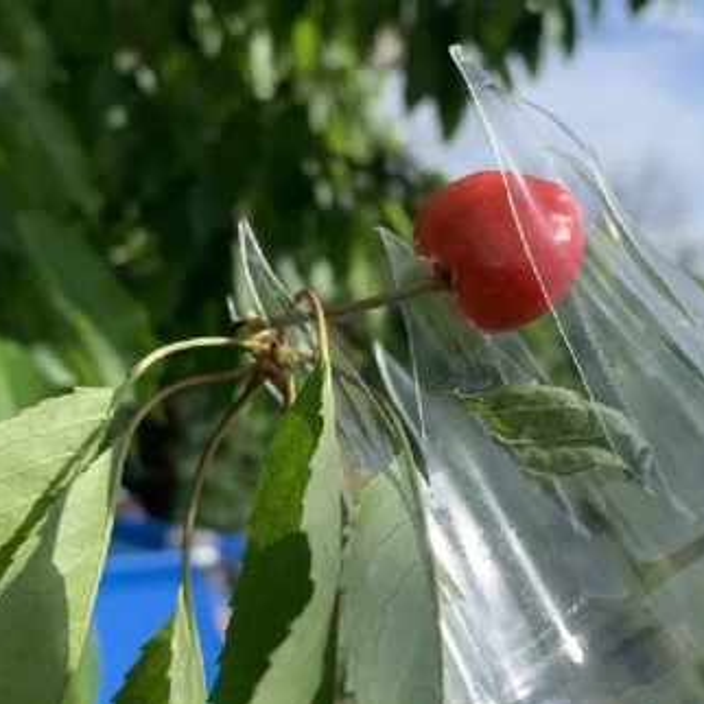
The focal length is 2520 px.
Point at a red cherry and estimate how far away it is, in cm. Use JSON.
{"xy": [499, 245], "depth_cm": 33.3}
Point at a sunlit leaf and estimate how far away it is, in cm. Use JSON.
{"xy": [558, 429], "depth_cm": 32.9}
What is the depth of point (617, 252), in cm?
34.8
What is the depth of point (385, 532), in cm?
32.9
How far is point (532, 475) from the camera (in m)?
0.335
